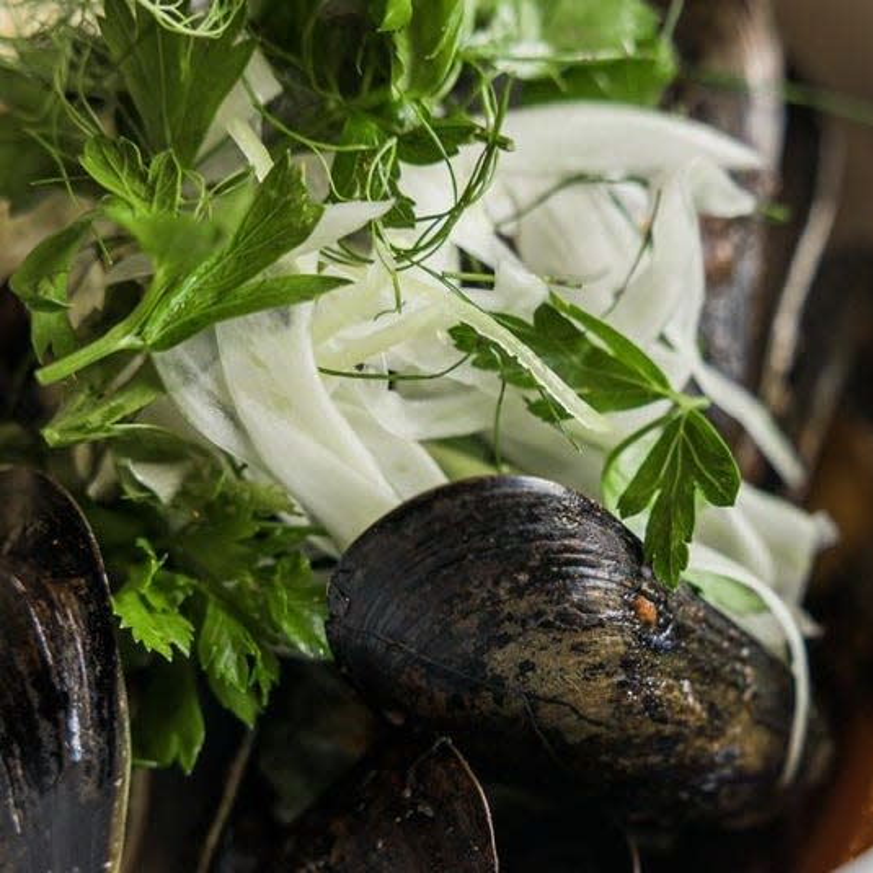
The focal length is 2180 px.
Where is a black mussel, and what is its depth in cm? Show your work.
Position in the image: (563, 653)
Edge pixels: (353, 545), (808, 780)
Size in pixels = √((808 - 353)² + (780 - 545)²) = 512 px
Actual size ≈ 6.4 cm
Depth = focal length · actual size / size in pixels = 2180 · 6.4 / 512 = 27.2 cm
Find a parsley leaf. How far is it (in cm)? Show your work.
Position in the image: (214, 586)
Edge pixels: (188, 459), (253, 720)
Size in pixels = √((253 - 188)² + (720 - 459)²) = 269 px
Actual size ≈ 3.4 cm
Depth = focal length · actual size / size in pixels = 2180 · 3.4 / 269 = 27.6 cm
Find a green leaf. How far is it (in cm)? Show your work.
Position in the image: (212, 276)
Edge pixels: (43, 381), (317, 204)
Size in pixels = √((317 - 43)² + (381 - 204)²) = 326 px
Actual size ≈ 3.8 cm
Depth = focal length · actual size / size in pixels = 2180 · 3.8 / 326 = 25.4 cm
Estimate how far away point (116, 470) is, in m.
0.278
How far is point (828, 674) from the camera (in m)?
0.338
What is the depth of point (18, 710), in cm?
25.4
